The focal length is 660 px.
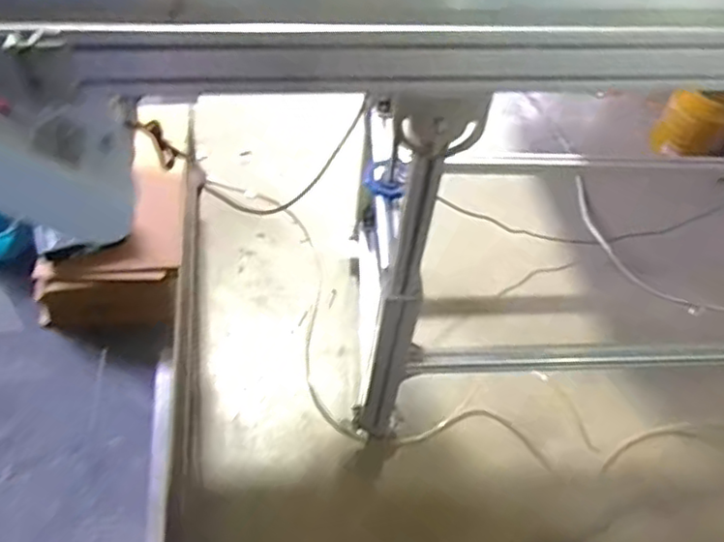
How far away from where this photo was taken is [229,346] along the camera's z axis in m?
1.672

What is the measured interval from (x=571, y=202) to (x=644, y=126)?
67.0 cm

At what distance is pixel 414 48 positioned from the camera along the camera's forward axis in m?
0.711

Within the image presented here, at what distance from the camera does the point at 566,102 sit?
7.659 feet

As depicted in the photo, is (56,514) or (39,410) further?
(39,410)

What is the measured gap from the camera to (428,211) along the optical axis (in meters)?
0.898

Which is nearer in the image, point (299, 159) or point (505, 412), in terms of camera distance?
point (505, 412)

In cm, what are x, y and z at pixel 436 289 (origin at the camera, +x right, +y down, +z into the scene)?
(19.7, 5.1, 176.5)

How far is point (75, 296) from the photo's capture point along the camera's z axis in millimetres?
1112

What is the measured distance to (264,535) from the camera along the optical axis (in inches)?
54.88

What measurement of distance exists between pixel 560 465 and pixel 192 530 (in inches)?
33.35

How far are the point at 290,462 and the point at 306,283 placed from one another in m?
0.466

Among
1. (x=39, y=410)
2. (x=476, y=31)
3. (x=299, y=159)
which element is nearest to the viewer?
(x=476, y=31)

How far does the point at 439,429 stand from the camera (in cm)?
157.3

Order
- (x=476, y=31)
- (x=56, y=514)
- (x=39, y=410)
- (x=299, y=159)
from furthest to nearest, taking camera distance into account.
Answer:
(x=299, y=159) > (x=39, y=410) > (x=56, y=514) > (x=476, y=31)

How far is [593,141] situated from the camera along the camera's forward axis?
2.434m

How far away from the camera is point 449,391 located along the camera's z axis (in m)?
1.597

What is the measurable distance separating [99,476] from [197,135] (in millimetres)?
1190

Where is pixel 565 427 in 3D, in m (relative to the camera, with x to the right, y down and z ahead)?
(0.489, 0.375, 1.595)

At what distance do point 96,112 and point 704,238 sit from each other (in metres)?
1.762

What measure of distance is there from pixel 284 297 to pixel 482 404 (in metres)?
0.567

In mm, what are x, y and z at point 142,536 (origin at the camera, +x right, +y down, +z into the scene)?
(-314, 381, 949)

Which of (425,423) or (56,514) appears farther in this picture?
(425,423)
